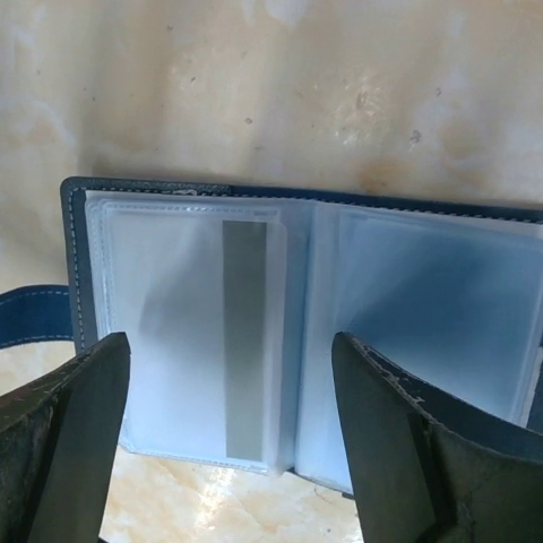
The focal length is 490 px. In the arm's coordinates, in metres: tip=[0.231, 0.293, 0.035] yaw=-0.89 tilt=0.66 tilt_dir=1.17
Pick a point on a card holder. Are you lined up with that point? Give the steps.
Card holder: at (224, 270)
Where the gripper would land, going straight down: (235, 336)
Offset right in the picture ≈ -0.003 m
Offset up in the picture ≈ 0.020 m
Picture right, in the arm's axes = (cos(yaw), sin(yaw)) = (cos(-0.89), sin(-0.89)) = (0.629, -0.777)
Picture up, in the arm's axes = (-sin(yaw), cos(yaw)) = (0.777, 0.629)
Move = offset right · picture right + offset up · picture up = -0.003 · (0.629, -0.777) + 0.020 · (0.777, 0.629) = (0.014, 0.015) m
Goal = tip + move = (0.231, 0.293) + (0.014, 0.015) = (0.245, 0.308) m
Distance to move = √(0.014² + 0.015²) = 0.021 m
Lined up (within 0.02 m)? 0.021 ≥ 0.02, so no
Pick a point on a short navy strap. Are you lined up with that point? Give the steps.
Short navy strap: at (22, 317)
Where the gripper would land, going straight down: (235, 336)
Offset right in the picture ≈ -0.072 m
Offset up in the picture ≈ 0.000 m
Picture right, in the arm's axes = (cos(yaw), sin(yaw)) = (cos(-0.89), sin(-0.89)) = (0.629, -0.777)
Picture up, in the arm's axes = (-sin(yaw), cos(yaw)) = (0.777, 0.629)
Move = offset right · picture right + offset up · picture up = -0.072 · (0.629, -0.777) + 0.000 · (0.777, 0.629) = (-0.045, 0.056) m
Goal = tip + move = (0.231, 0.293) + (-0.045, 0.056) = (0.186, 0.349) m
Distance to move = √((-0.045)² + 0.056²) = 0.072 m
Lined up (within 0.02 m)? 0.072 ≥ 0.02, so no
